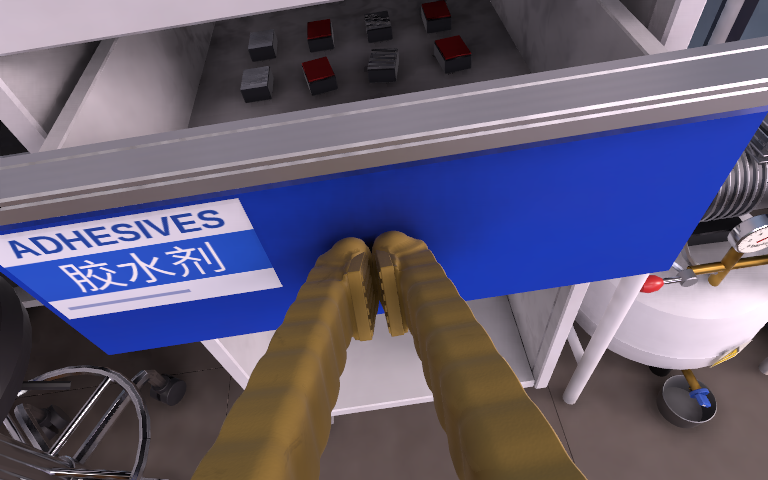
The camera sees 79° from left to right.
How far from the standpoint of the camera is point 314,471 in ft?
0.39

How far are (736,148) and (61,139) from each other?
1.100 feet

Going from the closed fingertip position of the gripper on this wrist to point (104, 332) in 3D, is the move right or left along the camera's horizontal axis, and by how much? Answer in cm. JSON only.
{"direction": "left", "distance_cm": 16.0}

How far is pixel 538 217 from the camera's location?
0.23 m

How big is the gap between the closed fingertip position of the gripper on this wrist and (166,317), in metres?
0.13

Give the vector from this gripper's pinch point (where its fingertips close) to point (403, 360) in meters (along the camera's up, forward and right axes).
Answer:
(-0.162, 0.465, 0.033)

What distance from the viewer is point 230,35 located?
0.52 meters

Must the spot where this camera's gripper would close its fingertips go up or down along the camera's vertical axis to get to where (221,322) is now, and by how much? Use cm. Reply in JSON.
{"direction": "down", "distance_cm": 3.1}

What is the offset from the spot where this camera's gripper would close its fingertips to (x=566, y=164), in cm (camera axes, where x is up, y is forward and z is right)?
(5.2, -2.4, 8.6)

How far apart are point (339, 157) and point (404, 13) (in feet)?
1.30

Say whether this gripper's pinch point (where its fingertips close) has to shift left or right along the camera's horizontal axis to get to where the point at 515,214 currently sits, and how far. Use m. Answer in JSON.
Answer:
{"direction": "right", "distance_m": 0.069}

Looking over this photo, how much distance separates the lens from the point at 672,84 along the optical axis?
0.17 metres

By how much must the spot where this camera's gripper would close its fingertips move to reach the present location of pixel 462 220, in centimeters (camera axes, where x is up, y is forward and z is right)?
(2.8, -0.3, 4.3)

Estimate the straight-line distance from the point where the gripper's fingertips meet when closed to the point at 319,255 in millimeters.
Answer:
31

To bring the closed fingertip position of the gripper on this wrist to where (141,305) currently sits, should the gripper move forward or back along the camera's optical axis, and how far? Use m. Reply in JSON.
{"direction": "forward", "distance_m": 0.023}

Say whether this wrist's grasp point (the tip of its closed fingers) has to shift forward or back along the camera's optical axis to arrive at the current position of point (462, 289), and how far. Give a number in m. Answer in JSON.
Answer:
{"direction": "forward", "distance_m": 0.046}

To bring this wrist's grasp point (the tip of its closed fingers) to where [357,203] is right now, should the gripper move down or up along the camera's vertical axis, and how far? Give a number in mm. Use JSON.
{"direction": "up", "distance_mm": 35}

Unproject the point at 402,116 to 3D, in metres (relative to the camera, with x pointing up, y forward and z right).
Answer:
(0.048, 0.180, 0.007)

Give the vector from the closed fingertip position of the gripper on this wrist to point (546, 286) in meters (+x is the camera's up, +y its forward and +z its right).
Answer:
(-0.010, 0.054, 0.104)

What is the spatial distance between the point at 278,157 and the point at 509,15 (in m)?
0.37
